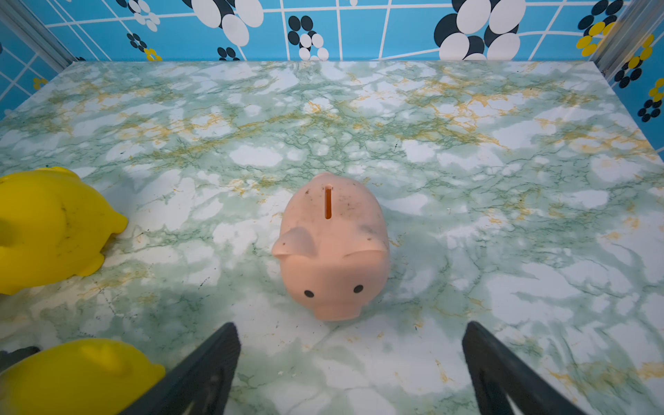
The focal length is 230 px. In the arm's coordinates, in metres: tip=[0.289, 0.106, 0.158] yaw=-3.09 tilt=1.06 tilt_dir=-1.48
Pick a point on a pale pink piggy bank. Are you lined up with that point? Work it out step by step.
Pale pink piggy bank: at (330, 249)
Where the gripper would land if lowered vertically: (354, 356)
Offset right in the image ≈ -0.013 m
Offset up in the image ≈ 0.056 m
Image right, in the arm's axes = (cos(yaw), sin(yaw)) = (cos(-3.09), sin(-3.09)) = (-0.999, -0.052)
Image up, in the arm's axes = (-sin(yaw), cos(yaw)) = (0.052, -0.999)
Move = offset right × image right + offset up × image up = -0.013 × (-0.999, -0.052) + 0.056 × (0.052, -0.999) = (0.016, -0.055) m
New position = tip + move = (0.289, 0.106) + (0.016, -0.055) = (0.305, 0.051) m
Length of the move = √(0.016² + (-0.055)²) = 0.057 m
Lined up (within 0.02 m)? 0.057 ≥ 0.02, so no
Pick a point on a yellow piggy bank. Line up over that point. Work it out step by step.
Yellow piggy bank: at (88, 376)
Where the gripper would land if lowered vertically: (354, 356)
Offset right in the image ≈ -0.182 m
Offset up in the image ≈ -0.016 m
Image right, in the arm's axes = (cos(yaw), sin(yaw)) = (cos(-3.09), sin(-3.09)) = (-0.999, -0.052)
Image up, in the arm's axes = (-sin(yaw), cos(yaw)) = (0.052, -0.999)
Move = offset right × image right + offset up × image up = -0.182 × (-0.999, -0.052) + (-0.016) × (0.052, -0.999) = (0.181, 0.025) m
New position = tip + move = (0.289, 0.106) + (0.181, 0.025) = (0.470, 0.131) m
Length of the move = √(0.181² + 0.025²) = 0.183 m
Already lined up (within 0.02 m)? 0.183 ≥ 0.02, so no
